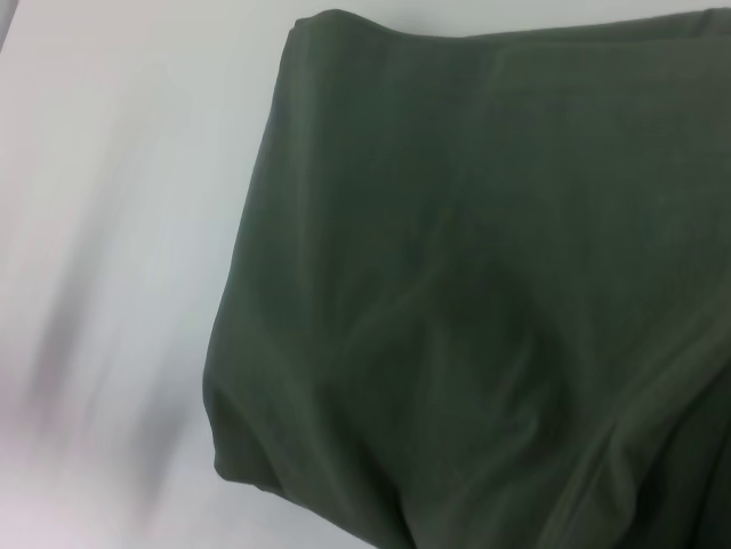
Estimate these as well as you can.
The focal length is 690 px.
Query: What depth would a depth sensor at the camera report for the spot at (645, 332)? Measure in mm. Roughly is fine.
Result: 245 mm
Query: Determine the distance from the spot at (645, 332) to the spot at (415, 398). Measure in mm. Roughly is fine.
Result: 98 mm
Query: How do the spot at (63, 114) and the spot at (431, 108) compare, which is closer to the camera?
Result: the spot at (431, 108)
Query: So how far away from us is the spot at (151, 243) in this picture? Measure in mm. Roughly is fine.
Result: 451 mm
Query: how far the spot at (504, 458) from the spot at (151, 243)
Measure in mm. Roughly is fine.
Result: 284 mm
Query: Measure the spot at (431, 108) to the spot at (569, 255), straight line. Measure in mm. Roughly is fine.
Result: 103 mm
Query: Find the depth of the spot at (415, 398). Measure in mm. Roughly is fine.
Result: 296 mm
